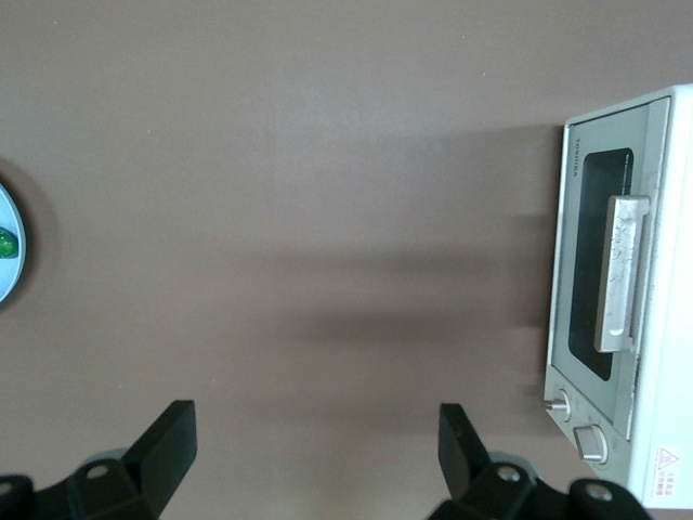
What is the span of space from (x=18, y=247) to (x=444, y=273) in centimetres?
55.5

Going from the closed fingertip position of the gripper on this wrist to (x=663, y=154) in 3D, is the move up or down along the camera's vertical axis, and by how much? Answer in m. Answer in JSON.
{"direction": "up", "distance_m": 0.136}

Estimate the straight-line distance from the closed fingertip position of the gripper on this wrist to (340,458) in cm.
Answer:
49.7

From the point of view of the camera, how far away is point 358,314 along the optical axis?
1.827ft

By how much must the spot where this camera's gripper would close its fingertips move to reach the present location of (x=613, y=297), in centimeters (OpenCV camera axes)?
(23.5, -2.2, 20.0)

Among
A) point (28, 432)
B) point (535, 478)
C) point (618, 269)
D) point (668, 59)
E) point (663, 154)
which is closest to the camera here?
point (535, 478)

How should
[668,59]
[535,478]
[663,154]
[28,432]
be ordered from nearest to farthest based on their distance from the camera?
[535,478] → [663,154] → [668,59] → [28,432]

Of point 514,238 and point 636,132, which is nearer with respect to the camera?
point 636,132

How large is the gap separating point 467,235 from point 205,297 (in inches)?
13.95

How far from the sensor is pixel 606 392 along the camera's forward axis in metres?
0.403

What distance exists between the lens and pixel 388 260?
0.543m

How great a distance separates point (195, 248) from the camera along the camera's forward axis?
546 mm

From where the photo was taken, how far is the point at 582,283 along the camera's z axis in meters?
0.452

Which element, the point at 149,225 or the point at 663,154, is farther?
the point at 149,225

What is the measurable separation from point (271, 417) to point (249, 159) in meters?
0.354

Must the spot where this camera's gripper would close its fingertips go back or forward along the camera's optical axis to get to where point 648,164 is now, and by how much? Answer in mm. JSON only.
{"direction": "forward", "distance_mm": 184}

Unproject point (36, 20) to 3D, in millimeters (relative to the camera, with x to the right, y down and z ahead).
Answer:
(-381, -291, 501)

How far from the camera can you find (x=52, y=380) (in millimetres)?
583

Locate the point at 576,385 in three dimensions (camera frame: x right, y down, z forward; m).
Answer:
(0.253, 0.140, 0.465)

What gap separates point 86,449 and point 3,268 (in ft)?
0.917

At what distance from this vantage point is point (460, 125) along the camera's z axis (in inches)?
20.15

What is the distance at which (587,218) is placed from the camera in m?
0.442

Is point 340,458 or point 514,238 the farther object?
point 340,458

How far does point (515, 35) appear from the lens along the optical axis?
494 millimetres

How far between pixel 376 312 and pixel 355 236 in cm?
10.5

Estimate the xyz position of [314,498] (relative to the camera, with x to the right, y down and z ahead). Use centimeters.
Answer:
(-5.4, 34.9, 60.8)

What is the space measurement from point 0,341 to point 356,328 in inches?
19.49
